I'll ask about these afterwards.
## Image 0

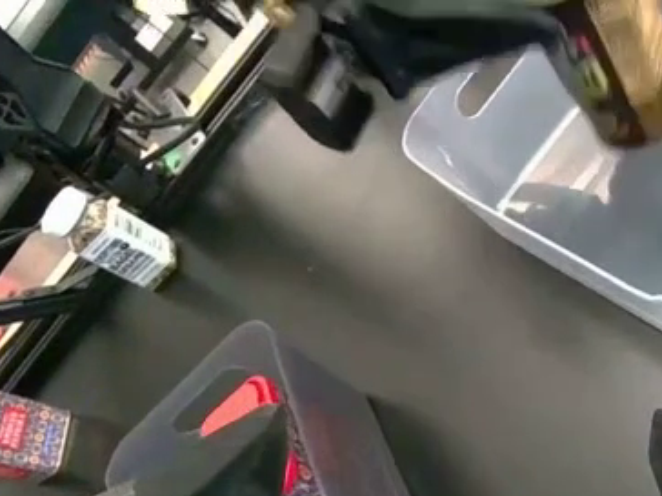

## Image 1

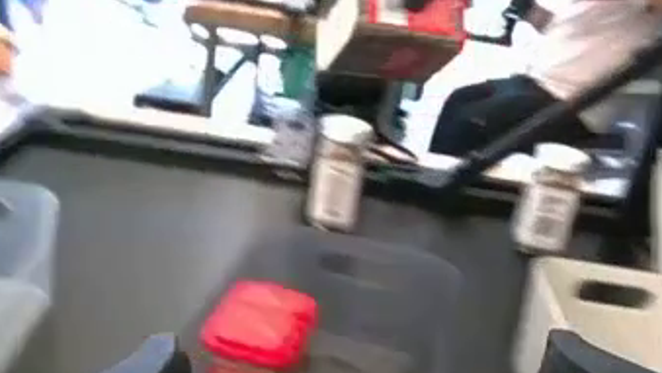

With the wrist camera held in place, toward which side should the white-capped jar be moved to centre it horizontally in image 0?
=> right
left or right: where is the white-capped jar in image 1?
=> right
